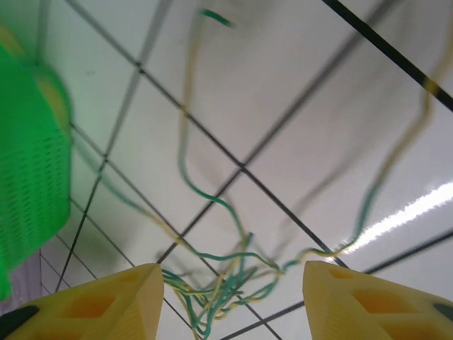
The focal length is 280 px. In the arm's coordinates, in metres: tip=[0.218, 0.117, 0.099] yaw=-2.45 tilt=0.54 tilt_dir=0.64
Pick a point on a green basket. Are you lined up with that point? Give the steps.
Green basket: pixel (35, 139)
Where the gripper would land: (310, 174)
Error right in the image ≈ -0.203 m
Error up in the image ≈ 0.004 m
Image right, in the arm's axes = (cos(yaw), sin(yaw)) = (cos(-2.45), sin(-2.45)) = (-0.770, -0.638)
Image up, in the arm's axes = (-sin(yaw), cos(yaw)) = (0.638, -0.770)
Move = error right × image right + error up × image up = -0.203 × (-0.770, -0.638) + 0.004 × (0.638, -0.770) = (0.159, 0.126) m
Goal = tip + move = (0.218, 0.117) + (0.159, 0.126) = (0.377, 0.243) m
Length of the move = √(0.159² + 0.126²) = 0.203 m
Lined up (within 0.02 m)? 0.203 ≥ 0.02, so no
